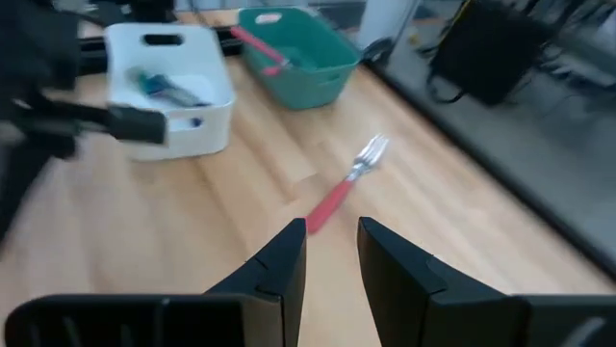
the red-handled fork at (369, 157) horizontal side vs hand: right
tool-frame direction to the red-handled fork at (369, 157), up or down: down
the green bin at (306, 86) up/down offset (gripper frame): 16 millimetres up
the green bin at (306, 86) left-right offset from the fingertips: 10 millimetres to the left
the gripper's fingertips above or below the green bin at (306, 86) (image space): below
